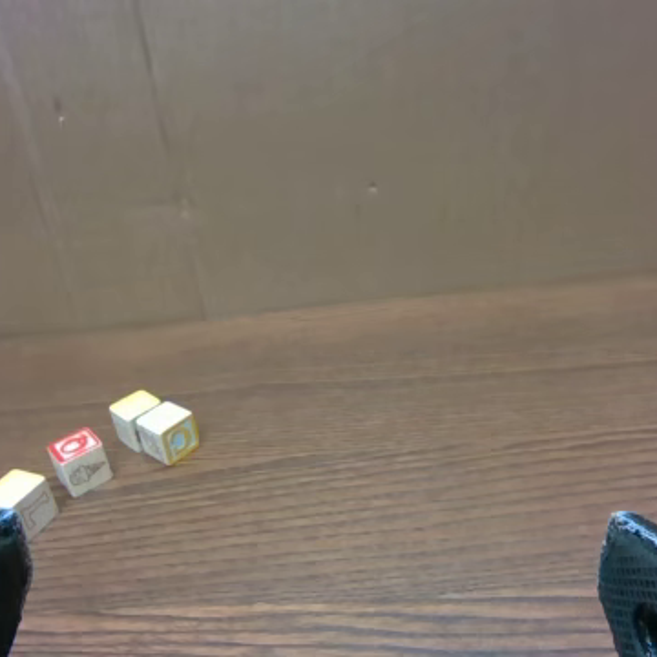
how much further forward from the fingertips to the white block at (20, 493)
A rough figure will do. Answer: 0.22 meters
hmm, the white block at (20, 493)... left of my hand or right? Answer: Left
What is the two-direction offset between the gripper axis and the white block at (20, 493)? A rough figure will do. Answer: Left: 0.18 meters, down: 0.18 meters
